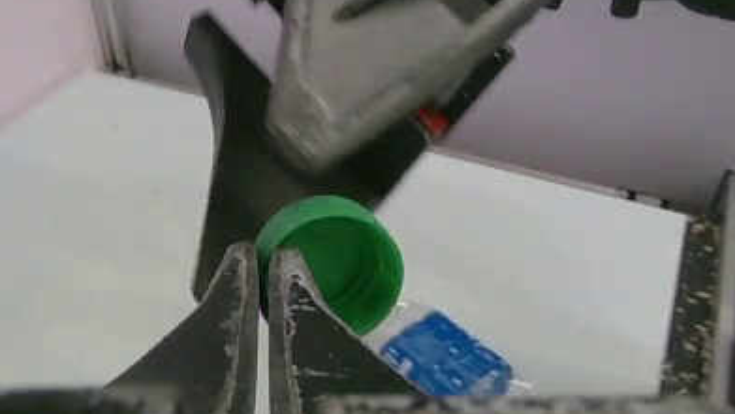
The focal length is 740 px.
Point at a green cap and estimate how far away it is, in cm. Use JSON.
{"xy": [350, 253], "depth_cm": 15.1}
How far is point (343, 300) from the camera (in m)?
0.157
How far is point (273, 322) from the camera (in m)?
0.108
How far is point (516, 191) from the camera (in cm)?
69.9
